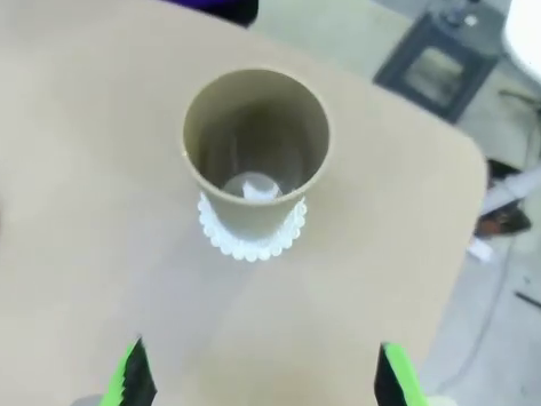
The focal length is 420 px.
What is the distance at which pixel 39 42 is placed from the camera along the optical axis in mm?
419

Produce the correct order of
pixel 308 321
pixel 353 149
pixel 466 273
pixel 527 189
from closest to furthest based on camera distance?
1. pixel 308 321
2. pixel 353 149
3. pixel 527 189
4. pixel 466 273

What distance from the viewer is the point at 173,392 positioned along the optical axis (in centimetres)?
32.5

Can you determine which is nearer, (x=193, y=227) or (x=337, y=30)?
(x=193, y=227)

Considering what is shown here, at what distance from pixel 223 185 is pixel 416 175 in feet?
0.62

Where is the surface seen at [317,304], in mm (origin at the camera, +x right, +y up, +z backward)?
(41, -89, -353)

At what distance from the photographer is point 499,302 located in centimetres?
127.1

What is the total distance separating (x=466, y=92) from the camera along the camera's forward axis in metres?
1.19

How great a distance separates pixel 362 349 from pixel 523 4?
1.818 ft

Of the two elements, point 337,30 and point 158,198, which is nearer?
point 158,198

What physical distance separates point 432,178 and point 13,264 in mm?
422

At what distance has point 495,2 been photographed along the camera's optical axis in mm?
1357

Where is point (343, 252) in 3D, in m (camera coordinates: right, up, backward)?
(0.066, -0.044, -0.368)

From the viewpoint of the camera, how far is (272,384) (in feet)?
1.09

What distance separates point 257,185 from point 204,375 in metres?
0.17

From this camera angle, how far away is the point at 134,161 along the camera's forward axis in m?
0.38

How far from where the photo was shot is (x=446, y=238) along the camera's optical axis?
0.38 metres

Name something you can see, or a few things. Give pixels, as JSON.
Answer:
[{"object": "scalloped paper disc", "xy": [253, 244]}]
